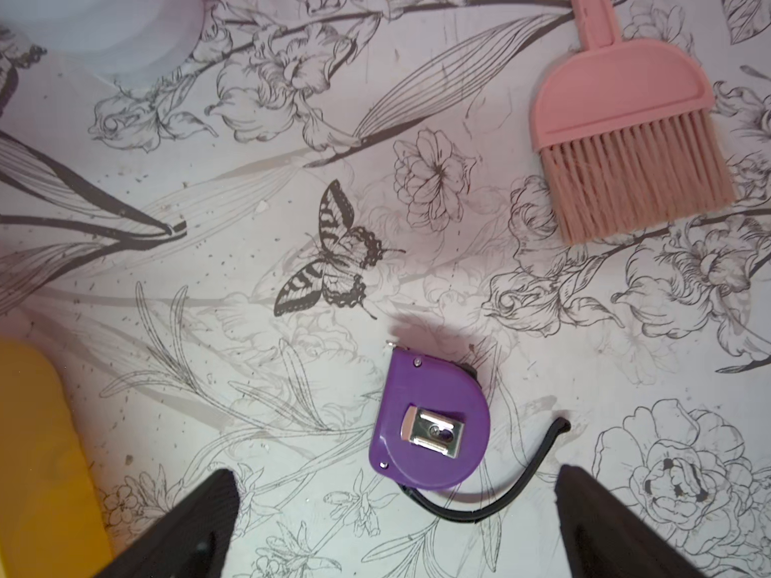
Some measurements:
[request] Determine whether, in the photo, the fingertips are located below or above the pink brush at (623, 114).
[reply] Below.
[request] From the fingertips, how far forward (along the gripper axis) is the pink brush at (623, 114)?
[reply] Around 19 centimeters.
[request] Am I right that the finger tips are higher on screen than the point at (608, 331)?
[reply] No.
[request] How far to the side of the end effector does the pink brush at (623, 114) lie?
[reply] Right: 15 centimeters.
